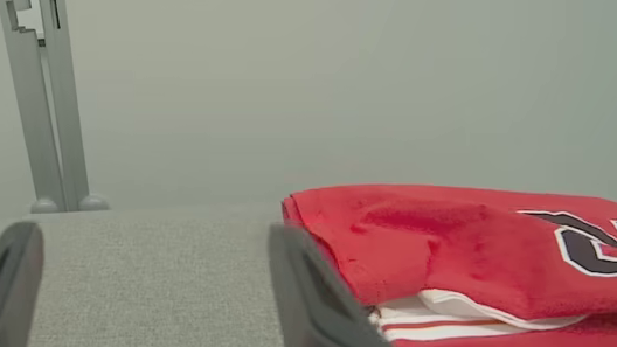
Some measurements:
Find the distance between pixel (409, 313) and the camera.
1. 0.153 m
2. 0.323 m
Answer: 2. 0.323 m
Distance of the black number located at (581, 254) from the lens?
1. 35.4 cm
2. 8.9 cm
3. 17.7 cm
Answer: 1. 35.4 cm
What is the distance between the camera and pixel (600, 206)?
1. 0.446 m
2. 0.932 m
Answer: 1. 0.446 m
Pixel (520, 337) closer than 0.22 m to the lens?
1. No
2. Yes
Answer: 1. No
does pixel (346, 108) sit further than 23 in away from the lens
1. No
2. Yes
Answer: 2. Yes
